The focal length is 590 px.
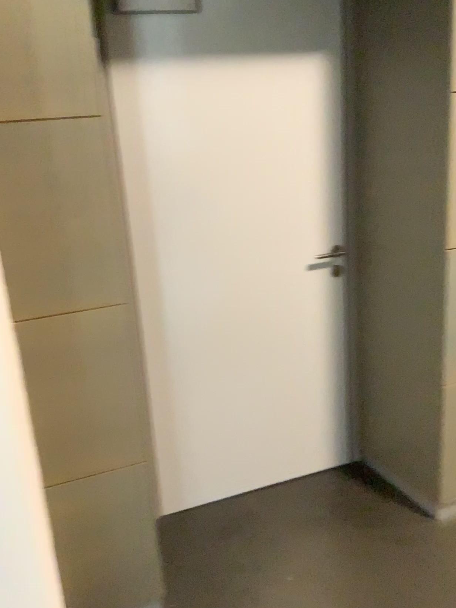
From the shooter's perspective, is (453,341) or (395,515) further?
(395,515)

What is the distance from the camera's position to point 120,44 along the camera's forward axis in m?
1.92

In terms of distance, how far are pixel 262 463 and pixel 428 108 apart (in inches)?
61.5

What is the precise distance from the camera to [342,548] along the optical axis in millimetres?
2211

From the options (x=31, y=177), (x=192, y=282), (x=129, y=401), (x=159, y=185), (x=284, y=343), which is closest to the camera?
(x=31, y=177)

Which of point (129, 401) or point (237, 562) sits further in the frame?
point (237, 562)

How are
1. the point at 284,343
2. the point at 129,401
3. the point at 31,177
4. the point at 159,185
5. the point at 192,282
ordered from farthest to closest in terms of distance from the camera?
the point at 284,343, the point at 192,282, the point at 159,185, the point at 129,401, the point at 31,177

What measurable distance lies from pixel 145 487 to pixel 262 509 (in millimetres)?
790

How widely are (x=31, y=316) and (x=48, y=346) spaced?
97 mm

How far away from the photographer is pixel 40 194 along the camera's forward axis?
1510 mm

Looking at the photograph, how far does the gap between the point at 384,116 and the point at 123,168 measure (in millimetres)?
982

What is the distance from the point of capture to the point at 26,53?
4.64 ft

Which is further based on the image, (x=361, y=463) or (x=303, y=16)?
(x=361, y=463)

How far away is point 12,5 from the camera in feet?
4.52

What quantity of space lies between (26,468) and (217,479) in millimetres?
1377

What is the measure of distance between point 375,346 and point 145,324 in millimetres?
978

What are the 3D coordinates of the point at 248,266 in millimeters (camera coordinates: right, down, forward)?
(78, -148, 2297)

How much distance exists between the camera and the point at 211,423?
2433 millimetres

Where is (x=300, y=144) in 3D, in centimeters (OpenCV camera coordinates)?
(28, -61, 223)

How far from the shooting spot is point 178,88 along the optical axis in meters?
2.03

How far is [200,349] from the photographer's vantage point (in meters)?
2.32

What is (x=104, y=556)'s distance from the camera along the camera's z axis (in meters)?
1.85

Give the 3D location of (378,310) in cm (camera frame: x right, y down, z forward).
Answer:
(62, 3, 243)
